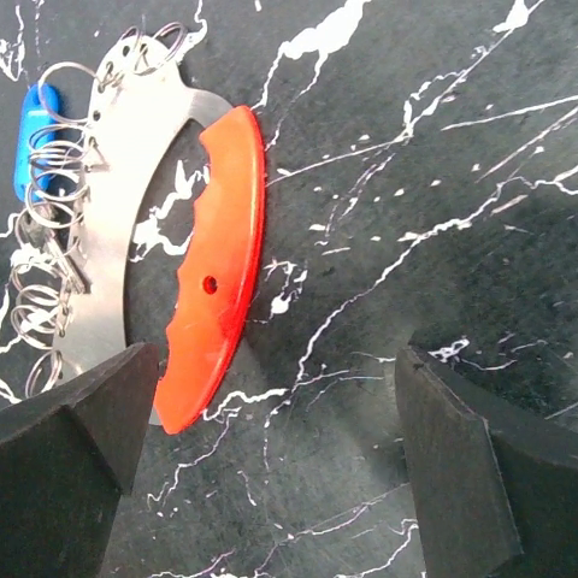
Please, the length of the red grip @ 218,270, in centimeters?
Roughly 11.2 centimeters at its longest.
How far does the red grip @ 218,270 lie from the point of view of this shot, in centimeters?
17.8 centimeters, roughly.
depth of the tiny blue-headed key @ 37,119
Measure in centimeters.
That's 21.2 centimeters.
